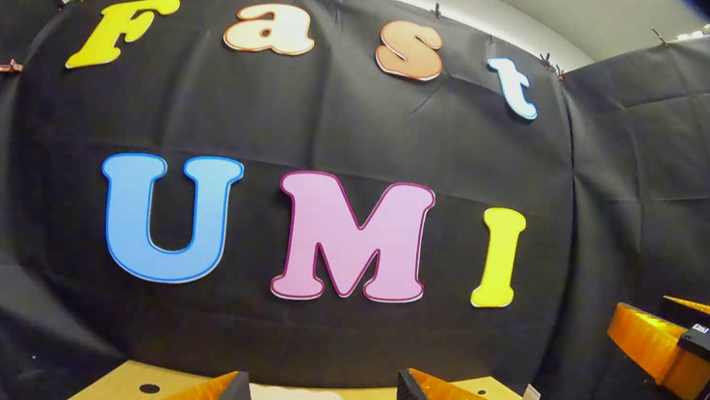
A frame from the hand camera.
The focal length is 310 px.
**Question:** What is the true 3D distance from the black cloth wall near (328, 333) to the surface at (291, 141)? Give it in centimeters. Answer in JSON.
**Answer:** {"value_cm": 50.6}

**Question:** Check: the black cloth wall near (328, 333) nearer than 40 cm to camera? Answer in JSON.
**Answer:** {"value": false}

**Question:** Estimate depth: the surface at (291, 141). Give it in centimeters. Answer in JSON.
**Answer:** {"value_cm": 66.8}

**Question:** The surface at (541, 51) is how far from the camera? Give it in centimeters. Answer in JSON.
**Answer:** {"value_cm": 113.4}

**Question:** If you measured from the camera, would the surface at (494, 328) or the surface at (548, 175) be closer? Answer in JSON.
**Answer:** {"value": "surface at (494, 328)"}

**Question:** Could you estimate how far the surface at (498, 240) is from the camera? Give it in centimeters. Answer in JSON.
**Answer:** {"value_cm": 78.0}

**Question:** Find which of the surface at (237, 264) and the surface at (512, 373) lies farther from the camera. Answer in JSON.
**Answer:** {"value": "surface at (512, 373)"}

